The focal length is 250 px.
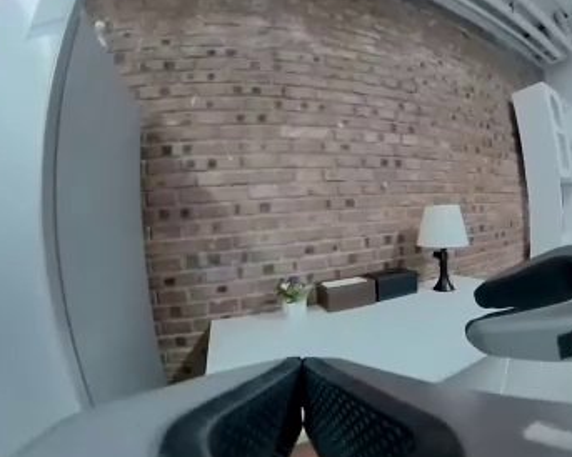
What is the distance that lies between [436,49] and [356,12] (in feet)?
1.899

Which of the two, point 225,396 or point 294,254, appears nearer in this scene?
point 225,396

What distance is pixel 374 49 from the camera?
1.122 meters

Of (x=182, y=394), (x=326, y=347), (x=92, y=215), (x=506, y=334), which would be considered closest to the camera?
(x=182, y=394)

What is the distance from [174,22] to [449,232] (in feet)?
4.836

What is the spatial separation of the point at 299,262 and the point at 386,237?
0.431 meters

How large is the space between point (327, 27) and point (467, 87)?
1.013m

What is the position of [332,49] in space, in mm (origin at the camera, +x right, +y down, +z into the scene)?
(215, -865, 1062)

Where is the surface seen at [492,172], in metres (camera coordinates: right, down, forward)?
(1.344, -0.378, 1.344)

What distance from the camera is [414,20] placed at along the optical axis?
1213 millimetres

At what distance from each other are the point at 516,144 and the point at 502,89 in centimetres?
45.1

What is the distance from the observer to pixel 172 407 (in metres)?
0.065

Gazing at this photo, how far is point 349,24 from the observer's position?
3.580 ft

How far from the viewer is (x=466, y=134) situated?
128.0 cm

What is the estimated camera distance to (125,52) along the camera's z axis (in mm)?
841

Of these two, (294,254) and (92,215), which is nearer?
(92,215)

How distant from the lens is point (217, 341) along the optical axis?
2.422 ft

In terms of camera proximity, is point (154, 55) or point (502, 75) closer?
point (154, 55)

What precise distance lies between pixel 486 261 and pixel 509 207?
470mm

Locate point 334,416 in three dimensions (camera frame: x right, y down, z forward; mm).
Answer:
(17, 70, 80)

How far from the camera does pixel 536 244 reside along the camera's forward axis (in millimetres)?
1331

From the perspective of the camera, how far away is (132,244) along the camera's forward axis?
2.265 ft

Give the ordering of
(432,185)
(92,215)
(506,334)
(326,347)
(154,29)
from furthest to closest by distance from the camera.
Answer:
(432,185)
(154,29)
(326,347)
(92,215)
(506,334)
